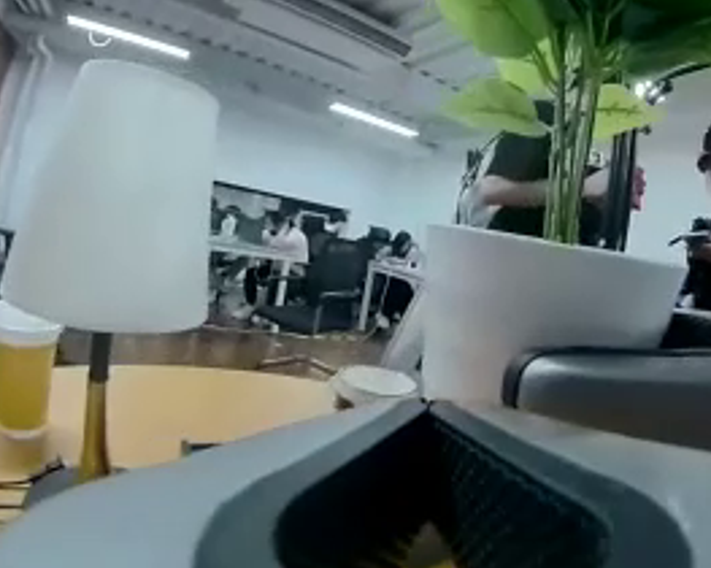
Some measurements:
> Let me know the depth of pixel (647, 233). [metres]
Around 2.92 metres.
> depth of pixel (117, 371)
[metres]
Around 0.67 metres.
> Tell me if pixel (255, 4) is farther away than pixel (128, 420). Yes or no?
Yes.
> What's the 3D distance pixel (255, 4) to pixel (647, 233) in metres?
Around 3.68 metres.
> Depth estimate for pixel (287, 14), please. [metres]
Around 2.69 metres.
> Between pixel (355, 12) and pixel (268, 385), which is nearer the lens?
Pixel (268, 385).
